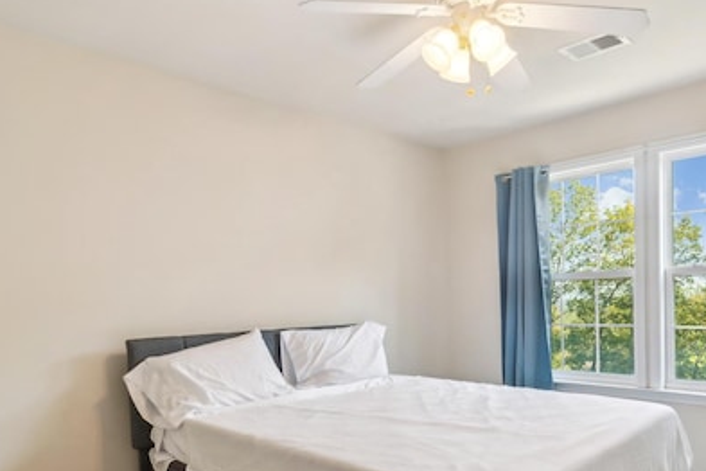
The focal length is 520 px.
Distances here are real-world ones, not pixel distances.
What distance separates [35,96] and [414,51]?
5.86ft

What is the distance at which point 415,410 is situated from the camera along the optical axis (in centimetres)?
227

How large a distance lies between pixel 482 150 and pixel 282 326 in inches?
84.3

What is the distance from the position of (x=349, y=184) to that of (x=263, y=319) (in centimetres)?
118

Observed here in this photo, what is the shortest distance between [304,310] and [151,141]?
133 centimetres

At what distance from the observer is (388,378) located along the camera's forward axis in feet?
10.5

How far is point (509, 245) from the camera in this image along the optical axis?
378cm

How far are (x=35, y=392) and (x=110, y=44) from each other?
5.50ft

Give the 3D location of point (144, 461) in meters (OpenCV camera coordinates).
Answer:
(-1.04, 1.15, 2.69)

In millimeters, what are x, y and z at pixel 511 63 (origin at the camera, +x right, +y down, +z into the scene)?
(655, -693, 2129)

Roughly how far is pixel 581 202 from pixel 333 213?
1.79 m

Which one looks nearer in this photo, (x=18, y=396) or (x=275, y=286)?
(x=18, y=396)

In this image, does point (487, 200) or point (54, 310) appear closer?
point (54, 310)

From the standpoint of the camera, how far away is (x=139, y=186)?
9.57 ft

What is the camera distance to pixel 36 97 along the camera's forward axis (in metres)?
2.69

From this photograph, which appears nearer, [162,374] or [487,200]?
[162,374]

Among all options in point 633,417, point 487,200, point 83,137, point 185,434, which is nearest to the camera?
point 633,417

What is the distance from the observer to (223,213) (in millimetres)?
3195

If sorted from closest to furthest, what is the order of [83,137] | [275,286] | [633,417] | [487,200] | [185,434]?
[633,417] < [185,434] < [83,137] < [275,286] < [487,200]

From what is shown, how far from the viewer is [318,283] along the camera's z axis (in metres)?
3.58

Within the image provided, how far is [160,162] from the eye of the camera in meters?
3.01

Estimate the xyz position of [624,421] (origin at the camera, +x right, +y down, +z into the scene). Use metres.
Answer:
(1.05, 0.72, 1.84)

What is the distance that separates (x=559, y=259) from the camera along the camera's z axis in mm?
3725
